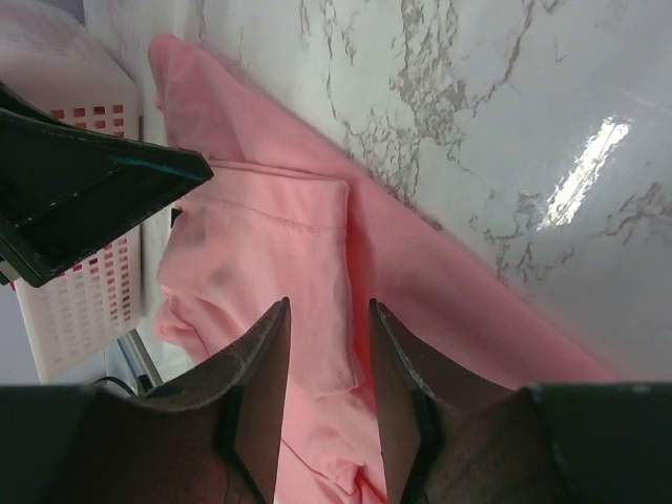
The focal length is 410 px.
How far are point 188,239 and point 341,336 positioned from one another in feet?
0.46

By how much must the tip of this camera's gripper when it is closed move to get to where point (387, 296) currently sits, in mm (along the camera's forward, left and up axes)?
(3, -22, 5)

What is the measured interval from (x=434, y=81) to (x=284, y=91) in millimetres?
81

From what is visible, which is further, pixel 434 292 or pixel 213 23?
pixel 213 23

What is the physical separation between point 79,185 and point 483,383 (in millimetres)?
174

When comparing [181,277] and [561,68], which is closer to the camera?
[561,68]

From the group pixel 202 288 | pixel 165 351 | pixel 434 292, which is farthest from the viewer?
pixel 165 351

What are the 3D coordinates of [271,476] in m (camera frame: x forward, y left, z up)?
(0.101, 0.016, -0.055)

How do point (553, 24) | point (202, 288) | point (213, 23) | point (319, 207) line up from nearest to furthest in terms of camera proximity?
1. point (553, 24)
2. point (319, 207)
3. point (213, 23)
4. point (202, 288)

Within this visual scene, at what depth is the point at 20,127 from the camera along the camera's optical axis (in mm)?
158

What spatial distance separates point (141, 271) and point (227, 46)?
0.29m

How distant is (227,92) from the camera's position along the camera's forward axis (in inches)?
7.89

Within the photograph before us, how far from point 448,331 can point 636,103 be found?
80mm

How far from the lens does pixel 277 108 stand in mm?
183

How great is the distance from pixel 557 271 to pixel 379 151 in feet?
0.23

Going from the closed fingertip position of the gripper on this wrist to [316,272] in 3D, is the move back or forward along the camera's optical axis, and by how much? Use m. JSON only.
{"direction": "forward", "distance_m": 0.019}

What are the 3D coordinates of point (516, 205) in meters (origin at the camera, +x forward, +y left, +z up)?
(0.114, -0.051, 0.013)

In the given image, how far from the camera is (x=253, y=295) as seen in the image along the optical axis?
0.21 m

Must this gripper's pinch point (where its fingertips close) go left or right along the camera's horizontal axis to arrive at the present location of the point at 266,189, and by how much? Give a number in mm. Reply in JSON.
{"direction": "left", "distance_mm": 28}

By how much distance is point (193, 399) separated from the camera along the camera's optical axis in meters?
0.07

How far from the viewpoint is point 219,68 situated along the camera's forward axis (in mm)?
206

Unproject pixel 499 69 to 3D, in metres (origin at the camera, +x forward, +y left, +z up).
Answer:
(0.110, -0.044, 0.049)

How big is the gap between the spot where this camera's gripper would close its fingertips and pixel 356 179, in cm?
5.0

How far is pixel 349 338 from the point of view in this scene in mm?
159

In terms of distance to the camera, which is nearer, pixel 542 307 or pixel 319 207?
pixel 542 307

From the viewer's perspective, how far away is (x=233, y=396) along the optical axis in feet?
0.23

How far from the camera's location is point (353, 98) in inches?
5.98
